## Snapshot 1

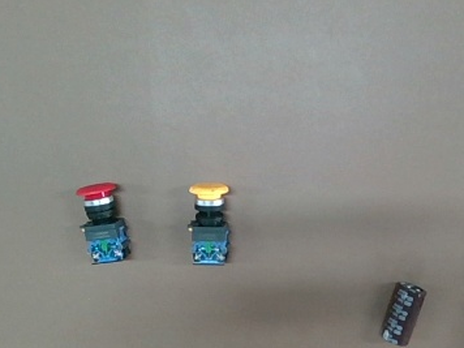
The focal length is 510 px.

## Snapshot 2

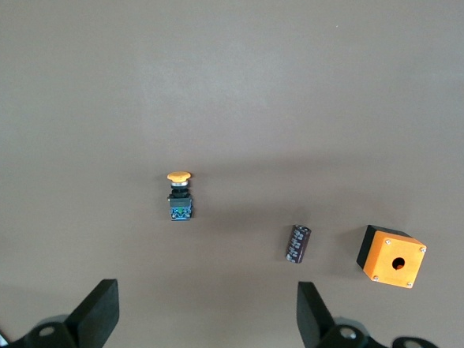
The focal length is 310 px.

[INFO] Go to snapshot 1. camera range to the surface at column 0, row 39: 537 mm
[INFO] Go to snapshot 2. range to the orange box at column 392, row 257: 492 mm
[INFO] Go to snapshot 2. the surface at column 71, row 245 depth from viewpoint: 555 mm
